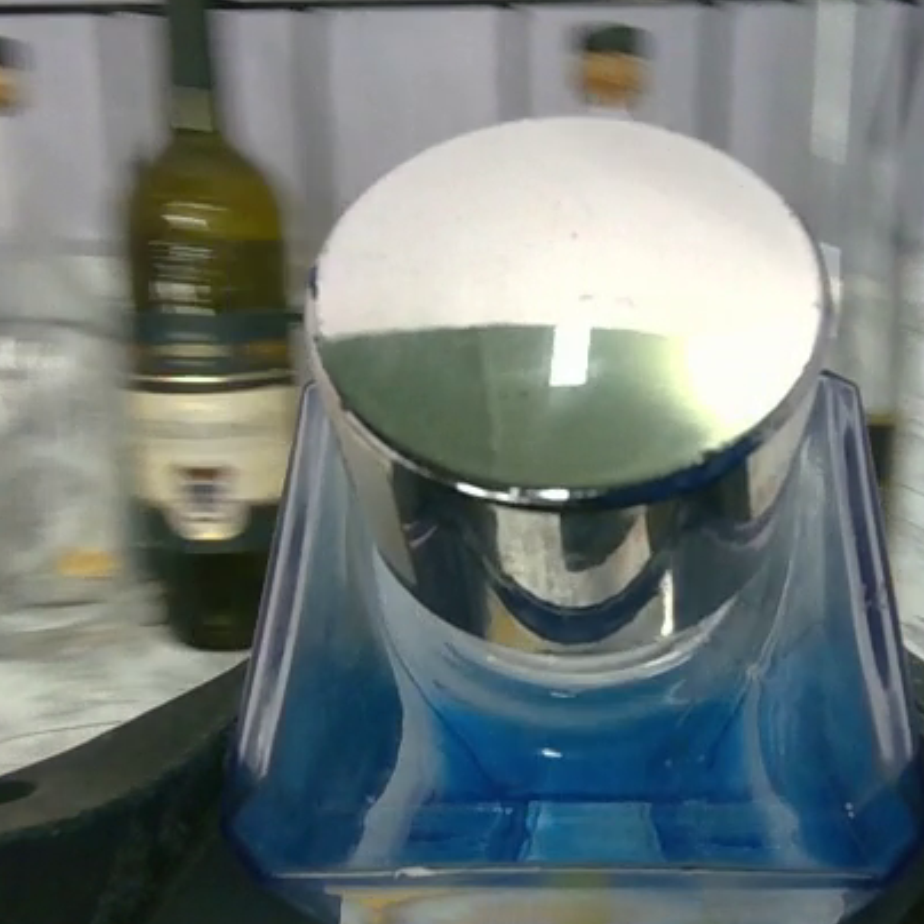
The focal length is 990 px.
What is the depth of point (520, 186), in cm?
7.9
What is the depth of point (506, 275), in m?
0.073
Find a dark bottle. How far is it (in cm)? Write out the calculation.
Position in the image: (211, 385)
Opposite edges: (132, 291), (287, 289)
Span in the image = sqrt((287 - 132)^2 + (291 - 289)^2) = 155 px
Actual span: about 6.1 cm
Depth = focal length * actual span / span in the image = 990 * 6.1 / 155 = 39.0 cm
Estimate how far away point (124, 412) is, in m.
0.416
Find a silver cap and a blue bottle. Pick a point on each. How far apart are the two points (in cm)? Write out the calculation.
Silver cap: at (568, 289), depth: about 7.3 cm
Blue bottle: at (575, 787), depth: about 8.5 cm
Offset in the image plane: about 4.0 cm
Depth offset = 8.5 - 7.3 = 1.2 cm
Total distance = sqrt(offset in the image plane^2 + depth offset^2) = sqrt(4.0^2 + 1.2^2) = 4.2 cm
